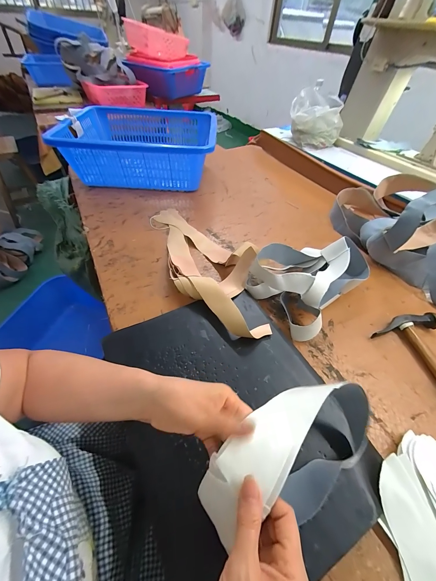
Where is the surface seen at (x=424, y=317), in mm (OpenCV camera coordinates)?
(436, 57, 507)

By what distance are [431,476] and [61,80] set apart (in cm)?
236.1

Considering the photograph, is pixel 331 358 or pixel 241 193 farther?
pixel 241 193

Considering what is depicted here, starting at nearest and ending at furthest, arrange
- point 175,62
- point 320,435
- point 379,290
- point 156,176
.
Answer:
point 320,435, point 379,290, point 156,176, point 175,62

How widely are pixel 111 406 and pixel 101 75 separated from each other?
1.796 m

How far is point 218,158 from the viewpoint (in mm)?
1049

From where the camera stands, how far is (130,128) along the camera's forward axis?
3.191 ft

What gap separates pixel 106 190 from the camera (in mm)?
826

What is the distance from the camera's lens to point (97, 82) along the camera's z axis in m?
1.356

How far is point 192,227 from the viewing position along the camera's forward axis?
0.718 metres

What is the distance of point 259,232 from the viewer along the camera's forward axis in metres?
0.723

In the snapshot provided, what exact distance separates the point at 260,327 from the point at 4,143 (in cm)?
194.0

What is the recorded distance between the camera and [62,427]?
1.323 ft

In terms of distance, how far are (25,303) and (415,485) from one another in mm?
1562

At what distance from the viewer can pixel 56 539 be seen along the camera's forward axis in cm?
19.6

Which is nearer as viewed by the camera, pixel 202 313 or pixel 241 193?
pixel 202 313

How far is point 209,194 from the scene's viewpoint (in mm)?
842

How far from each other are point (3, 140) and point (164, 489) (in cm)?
200.6

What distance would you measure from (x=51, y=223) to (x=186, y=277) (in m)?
1.746

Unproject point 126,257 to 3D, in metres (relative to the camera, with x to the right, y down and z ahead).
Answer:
(-0.237, -0.085, 0.619)

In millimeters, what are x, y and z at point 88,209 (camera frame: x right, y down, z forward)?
(-397, -250, 735)

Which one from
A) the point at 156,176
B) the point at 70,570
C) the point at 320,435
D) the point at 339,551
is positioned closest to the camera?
the point at 70,570
